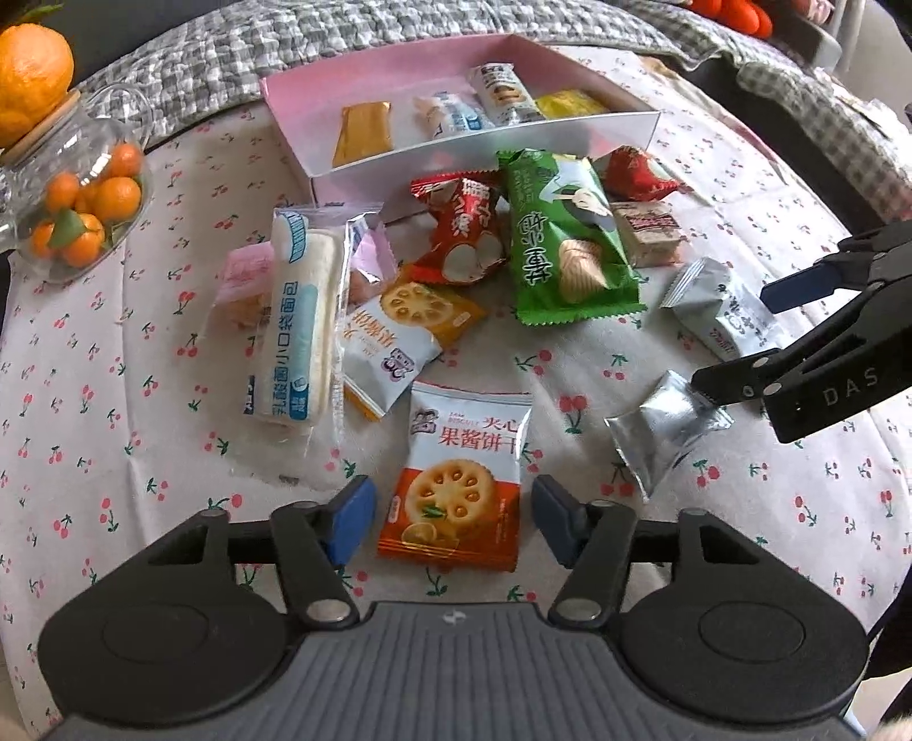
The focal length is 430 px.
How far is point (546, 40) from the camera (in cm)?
35.5
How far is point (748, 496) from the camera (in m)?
0.153
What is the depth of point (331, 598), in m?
0.063
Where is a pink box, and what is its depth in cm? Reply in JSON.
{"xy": [305, 98], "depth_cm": 28.5}
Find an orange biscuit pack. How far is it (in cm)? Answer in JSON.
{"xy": [454, 508], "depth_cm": 14.7}
